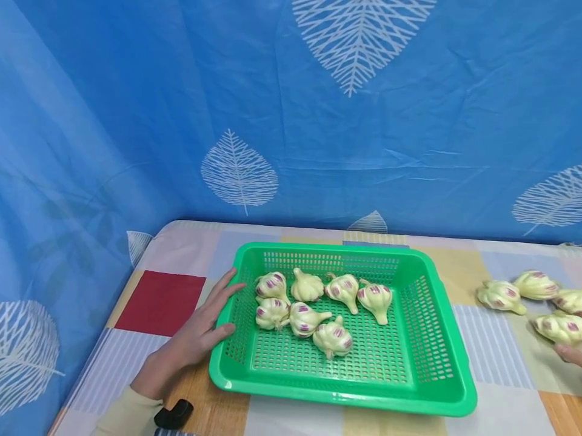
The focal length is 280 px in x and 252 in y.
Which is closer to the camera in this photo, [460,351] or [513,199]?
[460,351]

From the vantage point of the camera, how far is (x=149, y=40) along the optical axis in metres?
0.374

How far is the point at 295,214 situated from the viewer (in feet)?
2.280

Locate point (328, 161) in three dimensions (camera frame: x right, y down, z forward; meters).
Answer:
(0.070, -0.120, 0.544)

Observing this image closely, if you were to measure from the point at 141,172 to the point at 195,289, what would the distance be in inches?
11.82

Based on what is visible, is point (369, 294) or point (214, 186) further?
point (214, 186)

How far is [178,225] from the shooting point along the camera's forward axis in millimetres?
703

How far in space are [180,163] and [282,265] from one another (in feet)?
1.046

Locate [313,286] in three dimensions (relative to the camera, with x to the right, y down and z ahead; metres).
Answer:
(0.041, 0.142, 0.531)

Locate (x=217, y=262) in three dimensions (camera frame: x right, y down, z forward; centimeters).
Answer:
(-16.9, 11.3, 63.9)

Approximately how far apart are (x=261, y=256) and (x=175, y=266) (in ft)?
0.699

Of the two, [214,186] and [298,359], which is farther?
[214,186]

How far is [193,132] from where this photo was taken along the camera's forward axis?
1.659ft

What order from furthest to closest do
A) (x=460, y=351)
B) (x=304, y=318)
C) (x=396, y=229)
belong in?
(x=396, y=229), (x=304, y=318), (x=460, y=351)

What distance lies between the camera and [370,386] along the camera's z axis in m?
0.464

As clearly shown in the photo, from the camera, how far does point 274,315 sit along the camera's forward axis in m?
0.491

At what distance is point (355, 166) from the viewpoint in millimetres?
556

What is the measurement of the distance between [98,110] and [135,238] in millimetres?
309

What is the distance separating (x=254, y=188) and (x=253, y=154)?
100 mm

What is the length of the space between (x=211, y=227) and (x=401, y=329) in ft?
1.569

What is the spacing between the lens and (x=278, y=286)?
1.742 ft

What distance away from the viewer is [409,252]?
54.0 cm

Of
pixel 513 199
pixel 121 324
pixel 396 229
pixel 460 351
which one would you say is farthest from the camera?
pixel 396 229
